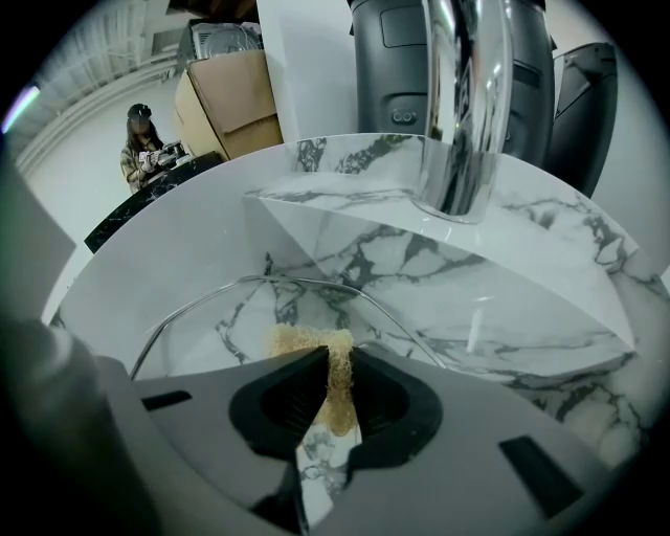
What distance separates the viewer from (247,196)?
151 mm

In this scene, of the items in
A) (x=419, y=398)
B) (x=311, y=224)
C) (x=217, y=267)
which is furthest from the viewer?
(x=217, y=267)

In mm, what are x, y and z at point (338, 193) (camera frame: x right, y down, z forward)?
(1, -59, 115)

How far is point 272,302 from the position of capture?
206 mm

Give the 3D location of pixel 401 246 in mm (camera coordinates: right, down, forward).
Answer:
(35, -13, 81)

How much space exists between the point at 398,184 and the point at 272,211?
0.12 m

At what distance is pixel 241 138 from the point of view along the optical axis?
1.196ft

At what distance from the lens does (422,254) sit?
7.7 centimetres

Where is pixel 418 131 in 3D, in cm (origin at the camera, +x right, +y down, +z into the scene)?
(19.5, -33.4, 28.5)

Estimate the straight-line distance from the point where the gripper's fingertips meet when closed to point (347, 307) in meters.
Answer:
0.07

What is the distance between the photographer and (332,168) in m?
0.16

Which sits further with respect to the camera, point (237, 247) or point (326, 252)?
point (237, 247)

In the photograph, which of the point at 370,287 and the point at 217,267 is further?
the point at 217,267

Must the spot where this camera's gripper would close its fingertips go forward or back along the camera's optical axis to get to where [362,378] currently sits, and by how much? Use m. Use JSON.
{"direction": "back", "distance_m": 0.024}

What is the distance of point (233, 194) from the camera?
149 millimetres

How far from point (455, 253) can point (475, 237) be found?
0.02 meters

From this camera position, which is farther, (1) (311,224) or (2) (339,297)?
(2) (339,297)

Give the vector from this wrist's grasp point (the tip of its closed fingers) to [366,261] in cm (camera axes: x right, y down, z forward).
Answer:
(2.7, -5.9, 0.0)

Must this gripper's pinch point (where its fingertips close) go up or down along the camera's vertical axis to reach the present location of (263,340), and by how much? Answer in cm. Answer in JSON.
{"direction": "down", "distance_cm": 3.1}

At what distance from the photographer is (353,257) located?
112mm

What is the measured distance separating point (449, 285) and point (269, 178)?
0.21 m

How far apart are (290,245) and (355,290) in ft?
0.27

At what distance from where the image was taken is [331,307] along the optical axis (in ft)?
0.64

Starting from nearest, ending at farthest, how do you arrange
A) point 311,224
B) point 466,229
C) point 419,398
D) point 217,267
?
point 419,398 < point 466,229 < point 311,224 < point 217,267

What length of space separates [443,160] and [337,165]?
118mm

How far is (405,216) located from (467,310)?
6.7 cm

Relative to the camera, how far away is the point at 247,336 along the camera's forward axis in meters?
0.17
